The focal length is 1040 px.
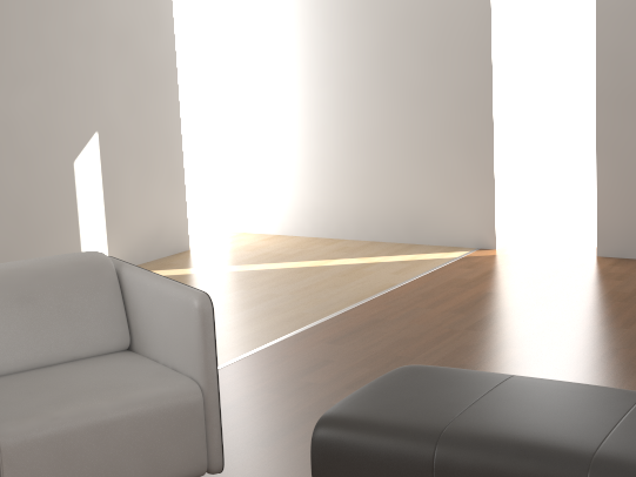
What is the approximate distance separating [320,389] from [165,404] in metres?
1.22

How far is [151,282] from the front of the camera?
3.61 meters

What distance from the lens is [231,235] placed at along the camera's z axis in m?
8.12

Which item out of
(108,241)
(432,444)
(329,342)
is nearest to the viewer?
(432,444)

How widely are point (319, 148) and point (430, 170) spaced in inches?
36.5

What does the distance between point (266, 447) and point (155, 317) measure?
2.08 ft

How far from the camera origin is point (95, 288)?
3.76 meters

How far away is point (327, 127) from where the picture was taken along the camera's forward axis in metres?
7.63

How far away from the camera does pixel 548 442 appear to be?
9.17 ft

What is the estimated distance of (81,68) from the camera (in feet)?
21.7

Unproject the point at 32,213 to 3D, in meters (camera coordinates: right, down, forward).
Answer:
(-1.72, -0.15, 6.36)

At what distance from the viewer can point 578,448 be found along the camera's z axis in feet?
9.01

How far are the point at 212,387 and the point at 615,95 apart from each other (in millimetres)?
4026

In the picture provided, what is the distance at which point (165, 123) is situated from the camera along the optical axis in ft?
24.0

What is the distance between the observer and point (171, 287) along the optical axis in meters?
3.49

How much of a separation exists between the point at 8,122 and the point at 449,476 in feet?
13.7

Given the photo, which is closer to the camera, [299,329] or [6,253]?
[299,329]

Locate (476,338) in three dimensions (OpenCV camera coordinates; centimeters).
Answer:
(76, 48, 499)

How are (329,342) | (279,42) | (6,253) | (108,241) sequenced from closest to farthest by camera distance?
1. (329,342)
2. (6,253)
3. (108,241)
4. (279,42)

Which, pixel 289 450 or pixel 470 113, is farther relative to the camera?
pixel 470 113

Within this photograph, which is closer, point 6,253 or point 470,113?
point 6,253

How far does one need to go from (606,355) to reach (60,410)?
99.8 inches

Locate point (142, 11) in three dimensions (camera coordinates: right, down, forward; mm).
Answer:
(-1178, -1534, 7056)
